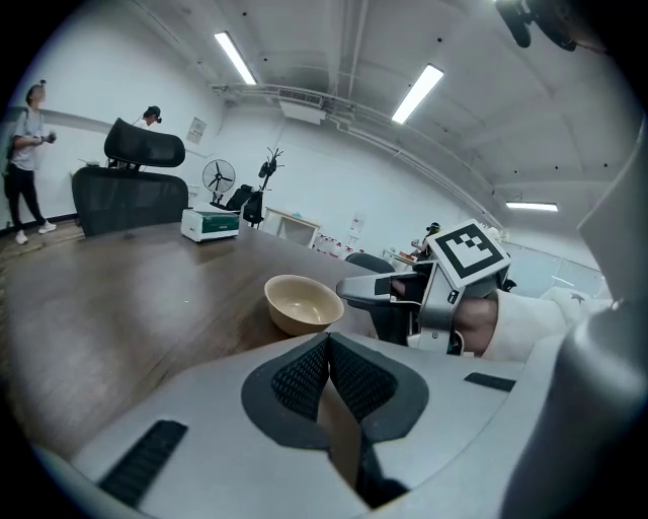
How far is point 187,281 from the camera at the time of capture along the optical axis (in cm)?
19.6

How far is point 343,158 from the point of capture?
2.990 meters

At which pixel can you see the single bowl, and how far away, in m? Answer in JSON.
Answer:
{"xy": [303, 301], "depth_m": 0.256}

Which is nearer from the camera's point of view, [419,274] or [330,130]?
[419,274]

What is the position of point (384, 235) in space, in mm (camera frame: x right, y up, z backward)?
(1331, 497, -3294)

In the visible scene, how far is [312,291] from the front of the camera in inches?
10.24

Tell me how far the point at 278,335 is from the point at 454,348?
7.69 inches

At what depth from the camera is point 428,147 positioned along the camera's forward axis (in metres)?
2.658

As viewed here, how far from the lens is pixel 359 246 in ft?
10.960

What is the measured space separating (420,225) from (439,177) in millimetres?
1159

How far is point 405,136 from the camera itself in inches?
103.22

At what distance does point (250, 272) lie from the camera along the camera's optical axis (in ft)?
1.006

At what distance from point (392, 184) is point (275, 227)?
109.88 inches

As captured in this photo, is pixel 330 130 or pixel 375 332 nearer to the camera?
pixel 375 332

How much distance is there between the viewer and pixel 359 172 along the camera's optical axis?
3.050 m

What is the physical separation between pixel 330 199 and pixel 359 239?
1093 millimetres

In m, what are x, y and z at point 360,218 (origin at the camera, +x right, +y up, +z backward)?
(0.784, 0.859, -3.236)

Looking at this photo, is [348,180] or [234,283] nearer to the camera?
[234,283]
